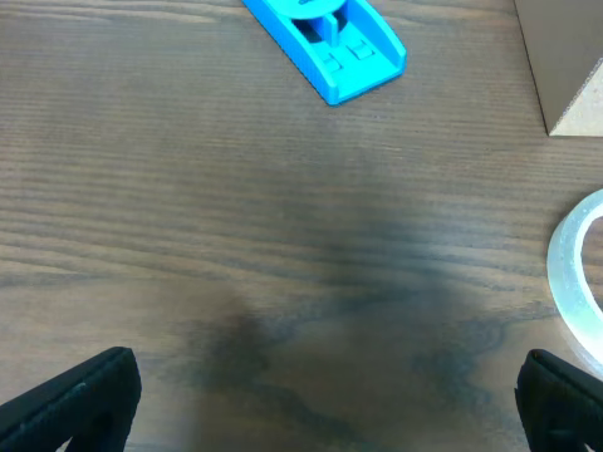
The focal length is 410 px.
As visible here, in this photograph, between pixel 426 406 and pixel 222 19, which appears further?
pixel 222 19

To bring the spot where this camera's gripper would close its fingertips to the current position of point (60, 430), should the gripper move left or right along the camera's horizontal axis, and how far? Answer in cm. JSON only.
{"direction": "left", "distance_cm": 4.6}

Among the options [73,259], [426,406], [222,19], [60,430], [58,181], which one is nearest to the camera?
[60,430]

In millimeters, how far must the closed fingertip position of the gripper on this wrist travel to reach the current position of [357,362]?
78

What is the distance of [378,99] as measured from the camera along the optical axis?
0.232m

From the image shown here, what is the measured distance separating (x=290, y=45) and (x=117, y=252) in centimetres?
14.7

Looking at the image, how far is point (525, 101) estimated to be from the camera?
22.5 centimetres

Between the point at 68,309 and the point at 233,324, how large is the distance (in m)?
0.076

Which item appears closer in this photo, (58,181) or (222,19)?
(58,181)

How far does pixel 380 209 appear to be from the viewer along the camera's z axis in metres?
0.200

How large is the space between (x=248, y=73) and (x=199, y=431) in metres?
0.194

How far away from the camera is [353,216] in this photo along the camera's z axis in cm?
19.9

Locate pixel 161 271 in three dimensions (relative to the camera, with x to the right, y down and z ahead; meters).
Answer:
(-0.065, 0.021, 0.193)

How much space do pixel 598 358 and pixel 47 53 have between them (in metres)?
0.347

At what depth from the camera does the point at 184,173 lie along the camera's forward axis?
21.8cm

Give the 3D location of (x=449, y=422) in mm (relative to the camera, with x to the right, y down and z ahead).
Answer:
(57, 76, 154)

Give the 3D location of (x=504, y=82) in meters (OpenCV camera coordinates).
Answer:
(0.119, -0.085, 0.232)

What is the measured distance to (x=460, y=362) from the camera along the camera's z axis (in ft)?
0.537

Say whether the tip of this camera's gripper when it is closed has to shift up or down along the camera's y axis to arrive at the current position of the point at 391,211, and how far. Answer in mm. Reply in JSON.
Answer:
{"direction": "up", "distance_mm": 41}

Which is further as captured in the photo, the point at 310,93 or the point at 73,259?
the point at 310,93

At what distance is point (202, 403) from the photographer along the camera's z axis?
165 mm

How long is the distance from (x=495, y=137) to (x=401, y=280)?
0.099 metres

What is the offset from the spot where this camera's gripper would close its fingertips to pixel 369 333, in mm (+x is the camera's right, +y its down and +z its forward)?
(25, 12, 77)

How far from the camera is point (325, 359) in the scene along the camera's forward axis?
0.169 metres

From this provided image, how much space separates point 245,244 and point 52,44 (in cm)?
20.2

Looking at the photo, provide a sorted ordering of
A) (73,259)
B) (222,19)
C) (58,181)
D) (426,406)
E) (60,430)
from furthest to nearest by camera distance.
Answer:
(222,19), (58,181), (73,259), (426,406), (60,430)

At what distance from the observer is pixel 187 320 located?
18.1 cm
